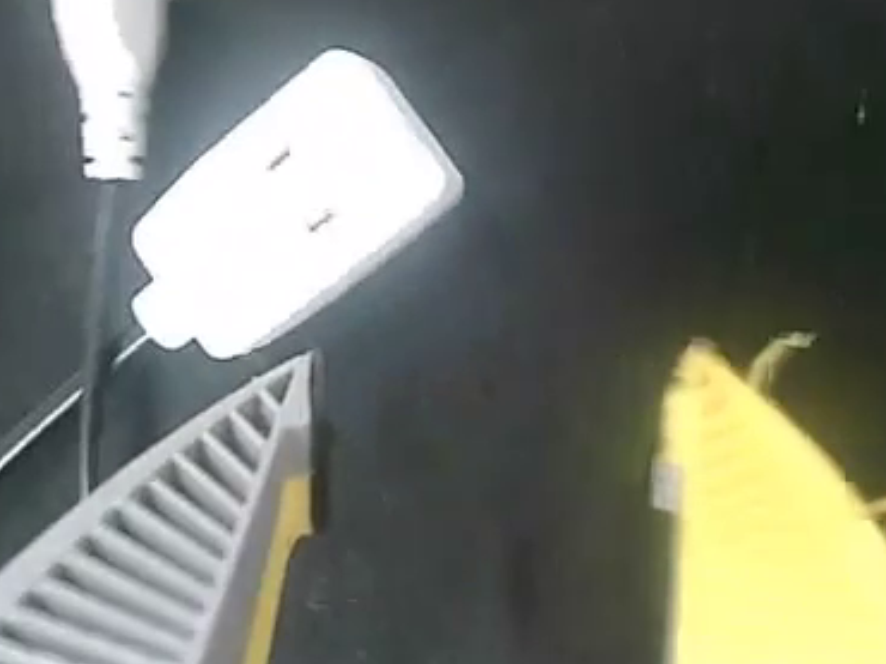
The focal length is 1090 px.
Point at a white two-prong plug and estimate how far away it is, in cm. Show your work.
Pixel: (106, 13)
Edges: (58, 33), (169, 5)
Span in the image = sqrt((169 - 58)^2 + (33 - 5)^2) = 114 px
Real span: about 2.0 cm
Depth = focal length * real span / span in the image = 1090 * 2.0 / 114 = 19.1 cm
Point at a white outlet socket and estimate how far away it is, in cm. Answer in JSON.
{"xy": [298, 202], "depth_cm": 17.2}
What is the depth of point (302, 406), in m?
0.118
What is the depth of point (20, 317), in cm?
20.1
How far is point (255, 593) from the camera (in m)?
0.100
